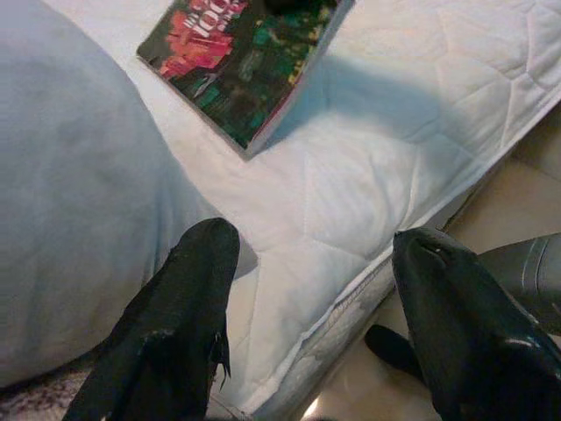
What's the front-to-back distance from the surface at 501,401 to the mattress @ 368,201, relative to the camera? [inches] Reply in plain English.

About 9.5 inches further away.

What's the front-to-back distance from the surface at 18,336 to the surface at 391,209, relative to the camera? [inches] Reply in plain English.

About 8.1 inches further away.

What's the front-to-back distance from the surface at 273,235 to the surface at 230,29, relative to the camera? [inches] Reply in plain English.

About 1.8 inches further away.

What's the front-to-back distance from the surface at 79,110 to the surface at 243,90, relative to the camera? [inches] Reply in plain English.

About 6.6 inches further away.

